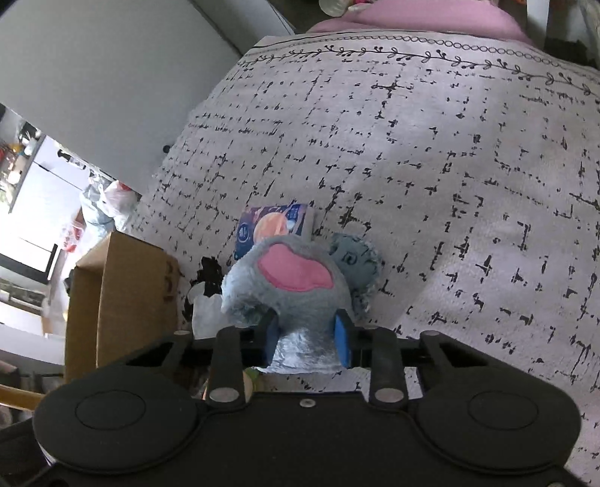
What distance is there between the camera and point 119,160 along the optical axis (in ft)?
3.574

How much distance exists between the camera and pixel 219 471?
34mm

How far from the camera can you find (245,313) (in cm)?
14.2

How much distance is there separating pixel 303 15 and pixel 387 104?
40.3cm

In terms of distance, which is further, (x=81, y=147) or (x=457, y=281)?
(x=81, y=147)

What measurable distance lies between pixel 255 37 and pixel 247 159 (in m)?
1.205

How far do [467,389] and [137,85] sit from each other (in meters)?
1.453

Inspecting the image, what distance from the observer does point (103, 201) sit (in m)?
1.112

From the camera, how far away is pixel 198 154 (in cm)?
38.1

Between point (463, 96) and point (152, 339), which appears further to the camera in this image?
point (152, 339)

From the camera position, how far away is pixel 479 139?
185 mm

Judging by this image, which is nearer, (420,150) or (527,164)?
(527,164)

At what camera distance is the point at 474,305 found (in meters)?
0.150

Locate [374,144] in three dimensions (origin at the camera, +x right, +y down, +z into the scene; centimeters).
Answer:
(6.8, -9.2, 24.1)

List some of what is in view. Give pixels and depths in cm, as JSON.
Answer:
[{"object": "grey plush", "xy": [288, 289], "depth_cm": 13.8}]

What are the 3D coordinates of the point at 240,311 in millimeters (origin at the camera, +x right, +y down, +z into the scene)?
(-31, 36, 143)

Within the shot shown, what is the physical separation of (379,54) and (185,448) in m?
0.367

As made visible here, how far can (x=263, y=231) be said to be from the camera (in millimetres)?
241
